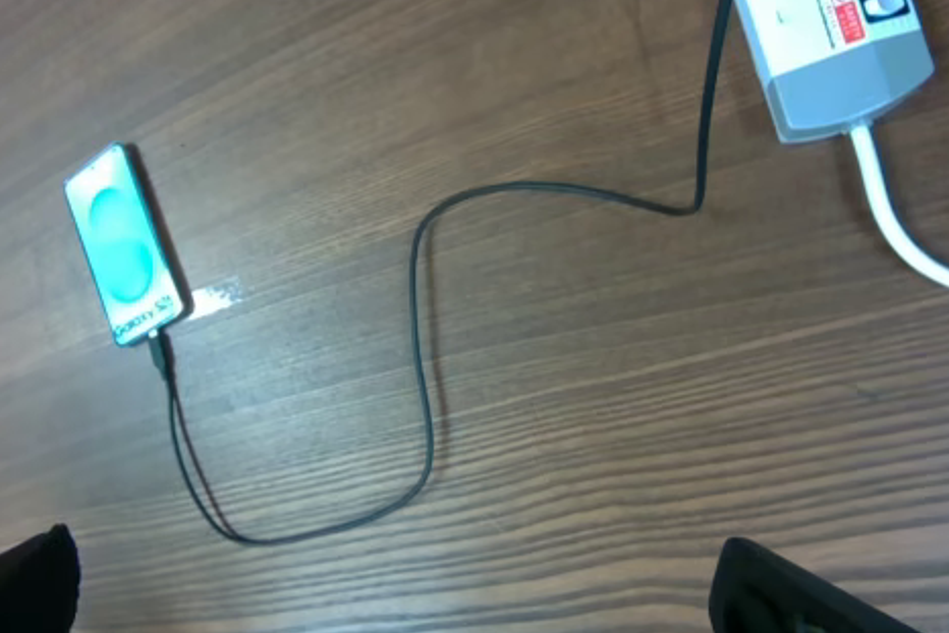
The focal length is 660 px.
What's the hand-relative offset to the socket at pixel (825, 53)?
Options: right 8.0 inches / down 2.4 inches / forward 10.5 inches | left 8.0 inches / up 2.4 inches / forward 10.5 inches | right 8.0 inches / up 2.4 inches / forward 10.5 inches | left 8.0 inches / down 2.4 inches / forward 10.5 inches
right 8.0 inches / up 2.4 inches / forward 10.5 inches
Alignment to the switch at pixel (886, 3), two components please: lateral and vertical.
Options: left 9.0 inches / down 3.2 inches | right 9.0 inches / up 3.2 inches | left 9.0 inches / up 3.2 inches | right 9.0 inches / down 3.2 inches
right 9.0 inches / up 3.2 inches
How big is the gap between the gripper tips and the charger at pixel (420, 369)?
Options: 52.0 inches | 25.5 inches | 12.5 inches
12.5 inches
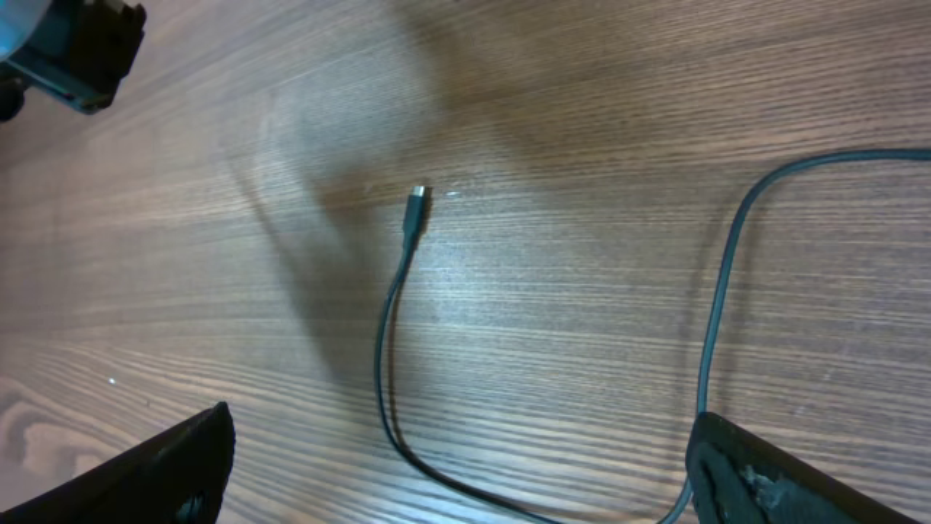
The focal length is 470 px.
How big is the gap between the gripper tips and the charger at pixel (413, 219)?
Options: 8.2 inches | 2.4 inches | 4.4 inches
8.2 inches
